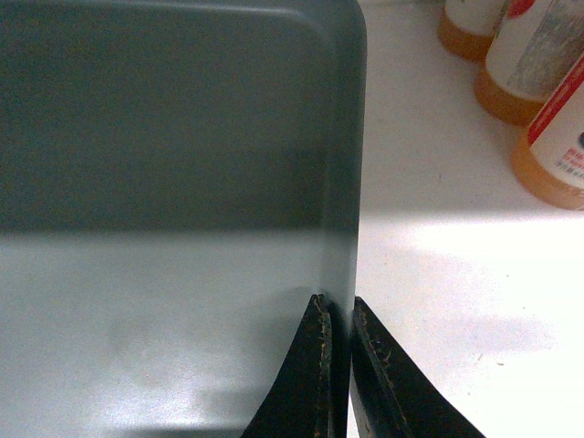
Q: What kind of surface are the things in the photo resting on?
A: A plain, pale, flat surface.
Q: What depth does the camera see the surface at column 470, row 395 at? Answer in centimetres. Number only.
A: 17.2
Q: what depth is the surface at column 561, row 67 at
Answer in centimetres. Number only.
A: 20.2
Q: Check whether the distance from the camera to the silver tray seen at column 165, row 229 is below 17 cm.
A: Yep
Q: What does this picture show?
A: A dark gripper points at the edge of a grey tray on a pale surface, with some orange, white and red containers partly in view at the top right.
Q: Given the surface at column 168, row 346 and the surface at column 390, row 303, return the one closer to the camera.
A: surface at column 168, row 346
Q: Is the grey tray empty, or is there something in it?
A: The part of the grey tray in view looks empty.
